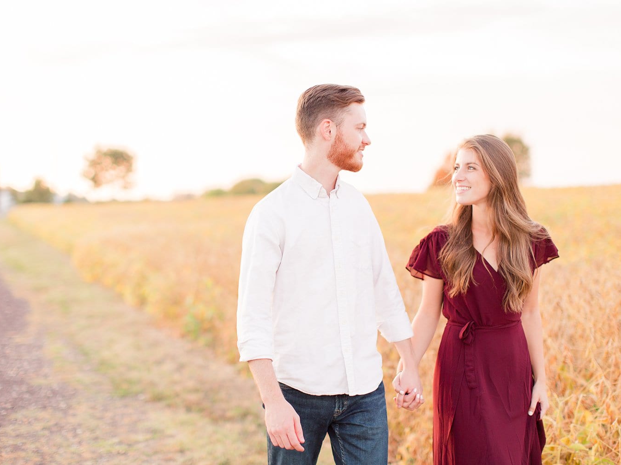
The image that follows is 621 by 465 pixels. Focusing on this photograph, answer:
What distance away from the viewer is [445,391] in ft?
9.22

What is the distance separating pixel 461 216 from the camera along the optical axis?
9.89ft

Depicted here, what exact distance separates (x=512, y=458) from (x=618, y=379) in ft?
4.96

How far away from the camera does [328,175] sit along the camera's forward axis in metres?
2.50

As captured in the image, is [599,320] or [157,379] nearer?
[599,320]

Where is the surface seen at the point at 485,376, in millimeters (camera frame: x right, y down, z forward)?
(872, 722, 2729)

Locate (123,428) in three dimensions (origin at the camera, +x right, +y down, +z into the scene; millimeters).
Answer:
(-1796, 1885, 5333)

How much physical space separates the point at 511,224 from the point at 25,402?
5.43 metres

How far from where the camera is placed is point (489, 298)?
2.75 m

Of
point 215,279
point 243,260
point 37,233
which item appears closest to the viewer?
point 243,260

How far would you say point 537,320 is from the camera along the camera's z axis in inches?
115

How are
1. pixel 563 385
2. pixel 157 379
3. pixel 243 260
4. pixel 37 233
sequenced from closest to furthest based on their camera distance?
pixel 243 260 → pixel 563 385 → pixel 157 379 → pixel 37 233

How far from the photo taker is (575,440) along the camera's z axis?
328 cm

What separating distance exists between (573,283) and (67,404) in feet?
17.4

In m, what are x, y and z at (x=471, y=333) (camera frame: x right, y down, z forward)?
(0.82, 0.52, 2.78)

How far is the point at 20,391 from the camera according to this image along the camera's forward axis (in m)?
6.27

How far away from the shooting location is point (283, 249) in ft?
7.84

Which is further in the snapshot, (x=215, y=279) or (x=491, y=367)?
(x=215, y=279)

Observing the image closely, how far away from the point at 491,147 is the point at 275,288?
53.6 inches

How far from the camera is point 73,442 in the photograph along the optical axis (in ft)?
16.4

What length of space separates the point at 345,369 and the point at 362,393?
15 centimetres

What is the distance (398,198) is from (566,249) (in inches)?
648

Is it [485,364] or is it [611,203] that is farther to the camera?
[611,203]
